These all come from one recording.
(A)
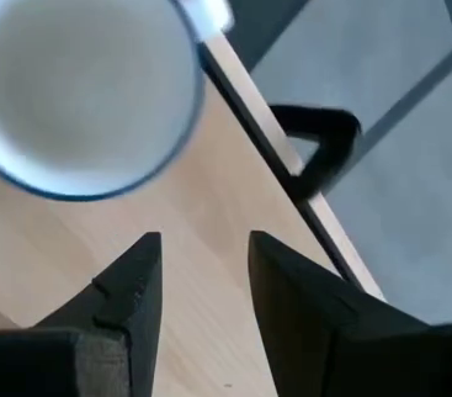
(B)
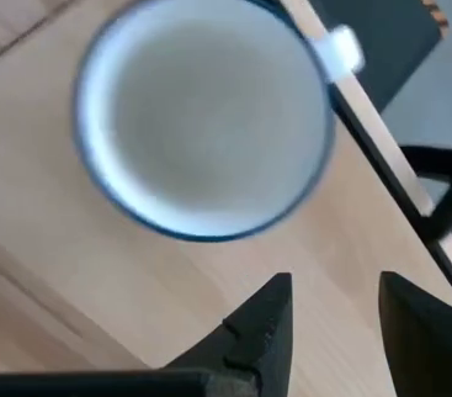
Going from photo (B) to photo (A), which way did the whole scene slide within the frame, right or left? left
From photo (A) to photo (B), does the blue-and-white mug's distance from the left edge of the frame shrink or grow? grow
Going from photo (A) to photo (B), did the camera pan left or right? left
